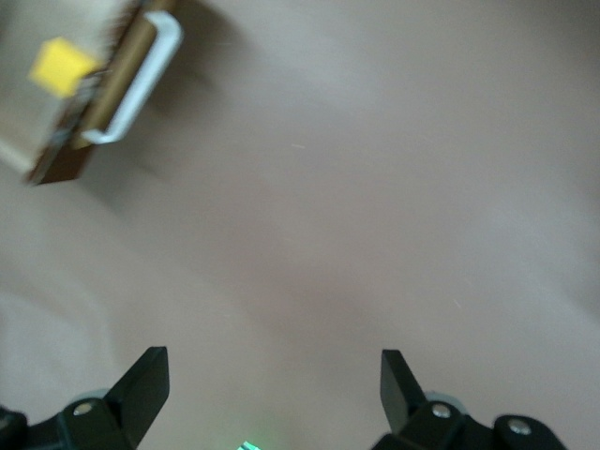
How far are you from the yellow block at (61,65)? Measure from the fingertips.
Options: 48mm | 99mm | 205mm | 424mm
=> 424mm
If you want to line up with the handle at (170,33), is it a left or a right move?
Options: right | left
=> left
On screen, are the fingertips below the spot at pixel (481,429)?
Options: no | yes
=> no
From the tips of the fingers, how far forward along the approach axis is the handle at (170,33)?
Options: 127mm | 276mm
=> 276mm
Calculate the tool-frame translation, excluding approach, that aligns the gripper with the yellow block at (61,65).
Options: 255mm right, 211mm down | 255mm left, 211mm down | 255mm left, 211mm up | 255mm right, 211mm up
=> 255mm left, 211mm up
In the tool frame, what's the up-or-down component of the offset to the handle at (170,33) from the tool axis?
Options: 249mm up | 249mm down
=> 249mm up
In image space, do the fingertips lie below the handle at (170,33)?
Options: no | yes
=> yes
